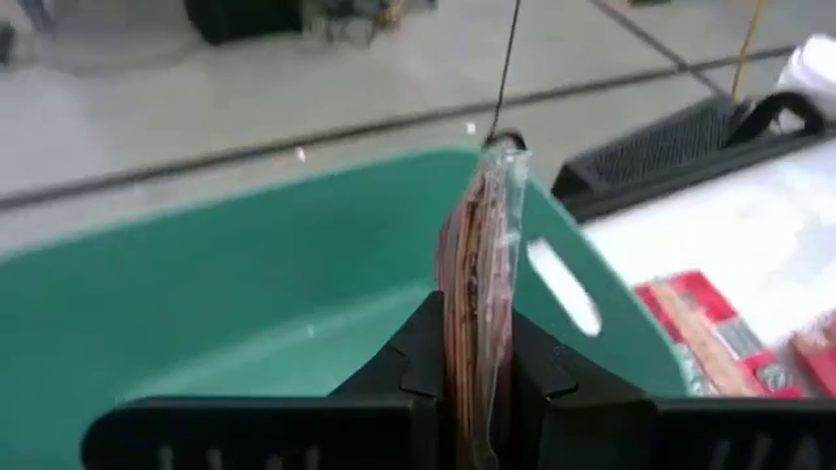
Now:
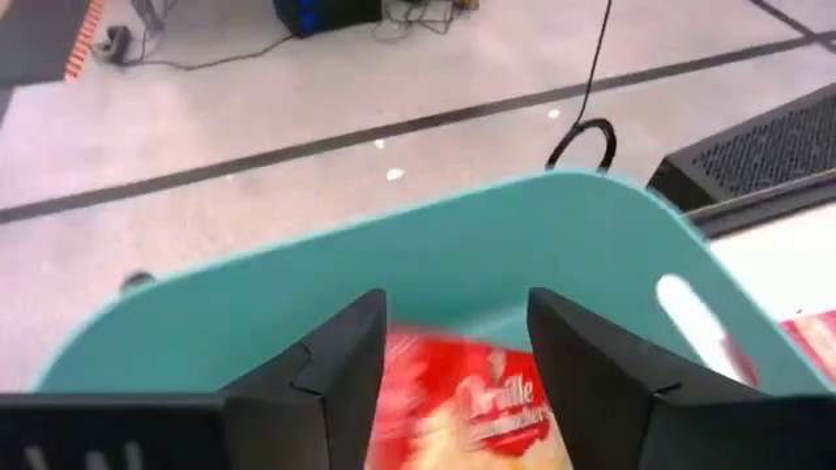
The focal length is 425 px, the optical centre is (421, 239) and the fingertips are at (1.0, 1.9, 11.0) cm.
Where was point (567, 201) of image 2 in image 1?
[450, 178]
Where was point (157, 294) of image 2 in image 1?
[30, 262]
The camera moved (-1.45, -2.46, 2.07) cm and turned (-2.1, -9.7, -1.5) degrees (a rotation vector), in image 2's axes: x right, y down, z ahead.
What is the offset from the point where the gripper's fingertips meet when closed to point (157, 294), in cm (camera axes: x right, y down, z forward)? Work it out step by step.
Match in image 1: (30, 262)
Lens distortion: small
Corrected for the turn = (30, 262) rotated by (2.1, 9.7, 1.5) degrees = (146, 236)
Shift in y = 236 - 294 = -58 px
Pixels from centre = 236 - 239 = -3 px
Depth = (focal length * move down - pixels from centre * move ahead) / shift = (425 * (-2.46) - (-3) * 2.07) / (-58) = (-1045.5 - (-6.21)) / (-58) = -1039.29 / (-58) = 17.9 cm
Right of the camera ≈ -11.3 cm
Down from the camera ≈ 2.3 cm
Offset = (right, down, depth) - fingertips = (-11.3, 2.3, 17.9) - (1.0, 1.9, 11.0) = (-12.3, 0.4, 6.9) cm
Between the fingers? no
